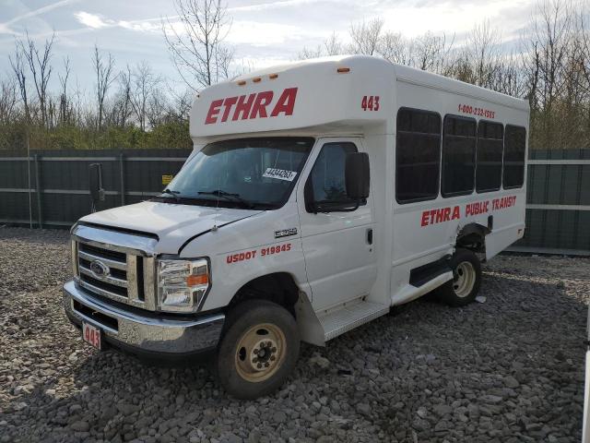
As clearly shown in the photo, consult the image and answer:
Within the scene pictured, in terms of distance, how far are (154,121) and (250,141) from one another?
2353cm

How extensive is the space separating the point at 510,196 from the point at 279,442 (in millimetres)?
5469

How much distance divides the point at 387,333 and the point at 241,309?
226 cm

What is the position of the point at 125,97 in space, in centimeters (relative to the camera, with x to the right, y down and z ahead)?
(-1145, -839, 3197)

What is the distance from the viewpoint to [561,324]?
5.55 m

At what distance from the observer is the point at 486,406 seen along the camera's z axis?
12.4ft

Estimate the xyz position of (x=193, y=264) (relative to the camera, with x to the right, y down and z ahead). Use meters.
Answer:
(-0.72, 0.30, 3.32)

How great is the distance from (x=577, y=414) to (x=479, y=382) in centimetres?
78

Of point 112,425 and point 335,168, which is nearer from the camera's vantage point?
point 112,425

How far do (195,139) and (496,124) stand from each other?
4173mm

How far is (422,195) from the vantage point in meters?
5.30

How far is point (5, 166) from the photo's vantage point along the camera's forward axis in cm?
1327

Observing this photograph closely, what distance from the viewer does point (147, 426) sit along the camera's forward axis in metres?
3.55

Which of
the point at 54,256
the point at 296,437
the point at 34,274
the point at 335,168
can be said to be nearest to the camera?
the point at 296,437

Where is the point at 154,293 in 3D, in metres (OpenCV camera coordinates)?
(-1.01, 0.52, 3.39)

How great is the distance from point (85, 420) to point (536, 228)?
897 cm

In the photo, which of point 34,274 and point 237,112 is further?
point 34,274

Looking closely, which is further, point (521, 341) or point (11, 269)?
point (11, 269)

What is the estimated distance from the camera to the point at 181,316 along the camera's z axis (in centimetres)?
344

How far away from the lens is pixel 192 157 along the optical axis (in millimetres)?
4977

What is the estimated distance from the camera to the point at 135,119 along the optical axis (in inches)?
1258

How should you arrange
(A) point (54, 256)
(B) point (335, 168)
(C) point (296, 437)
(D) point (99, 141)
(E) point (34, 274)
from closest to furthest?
(C) point (296, 437)
(B) point (335, 168)
(E) point (34, 274)
(A) point (54, 256)
(D) point (99, 141)

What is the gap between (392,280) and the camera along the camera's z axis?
4910mm
